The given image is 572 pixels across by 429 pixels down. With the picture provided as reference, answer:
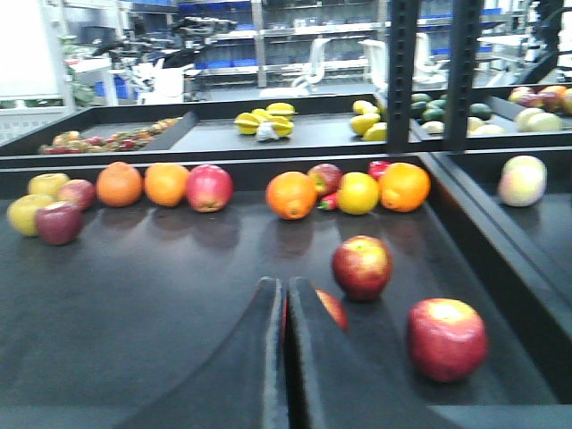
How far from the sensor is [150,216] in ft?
2.991

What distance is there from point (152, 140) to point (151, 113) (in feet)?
1.743

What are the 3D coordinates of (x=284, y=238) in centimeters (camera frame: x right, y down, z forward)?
(0.3, 6.4, 78.0)

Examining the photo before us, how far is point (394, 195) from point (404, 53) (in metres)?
0.313

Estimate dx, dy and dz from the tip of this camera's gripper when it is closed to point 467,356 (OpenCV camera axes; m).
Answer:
(0.174, 0.115, 0.299)

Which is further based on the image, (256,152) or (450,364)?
(256,152)

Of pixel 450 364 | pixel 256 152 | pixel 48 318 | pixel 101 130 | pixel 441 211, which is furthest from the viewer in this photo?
pixel 101 130

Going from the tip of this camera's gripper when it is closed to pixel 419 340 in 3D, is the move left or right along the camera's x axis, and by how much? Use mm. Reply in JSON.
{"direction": "right", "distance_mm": 135}

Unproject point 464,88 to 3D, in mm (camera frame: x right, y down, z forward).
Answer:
(381, -238, 933)

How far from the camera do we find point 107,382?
48.3 cm

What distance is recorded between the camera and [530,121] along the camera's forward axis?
3.903 ft

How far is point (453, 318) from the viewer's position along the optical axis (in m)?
0.435

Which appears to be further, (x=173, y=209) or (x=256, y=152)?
(x=256, y=152)

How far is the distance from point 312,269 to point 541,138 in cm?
71.0

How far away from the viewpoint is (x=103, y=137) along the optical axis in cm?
160.1

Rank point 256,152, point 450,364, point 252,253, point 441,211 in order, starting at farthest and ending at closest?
point 256,152 → point 441,211 → point 252,253 → point 450,364

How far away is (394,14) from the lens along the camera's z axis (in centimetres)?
88.1

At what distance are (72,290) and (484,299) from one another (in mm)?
580

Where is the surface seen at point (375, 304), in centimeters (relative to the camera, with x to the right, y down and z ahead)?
(12.1, 13.4, 57.9)

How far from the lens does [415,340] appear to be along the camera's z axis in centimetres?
44.6

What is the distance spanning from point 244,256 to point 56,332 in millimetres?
284

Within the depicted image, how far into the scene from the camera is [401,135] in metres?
0.985

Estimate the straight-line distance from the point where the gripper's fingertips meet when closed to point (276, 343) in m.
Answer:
0.035

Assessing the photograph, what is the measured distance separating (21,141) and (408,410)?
5.089ft

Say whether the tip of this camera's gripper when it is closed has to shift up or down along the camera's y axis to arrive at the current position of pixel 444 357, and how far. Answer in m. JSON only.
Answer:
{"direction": "down", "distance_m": 0.117}

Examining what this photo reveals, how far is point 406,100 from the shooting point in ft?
3.140

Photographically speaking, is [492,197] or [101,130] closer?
[492,197]
